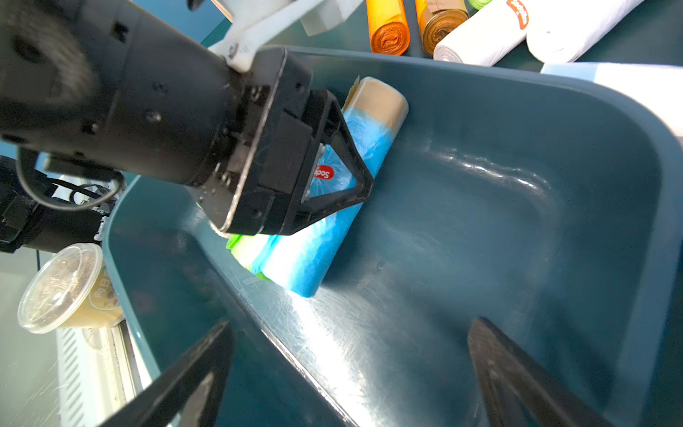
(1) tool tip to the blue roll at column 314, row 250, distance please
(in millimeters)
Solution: approx. 80 millimeters
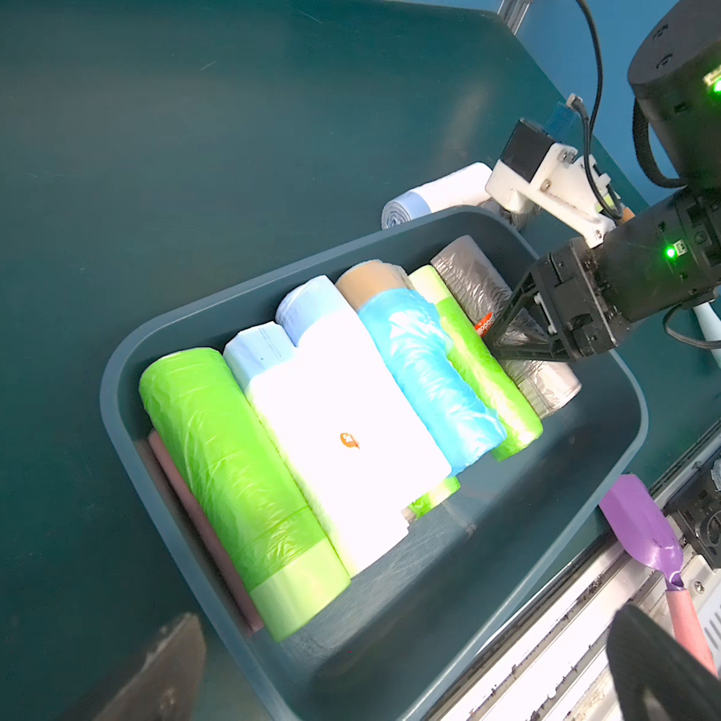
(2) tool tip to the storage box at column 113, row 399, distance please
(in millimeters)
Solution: approx. 191 millimeters
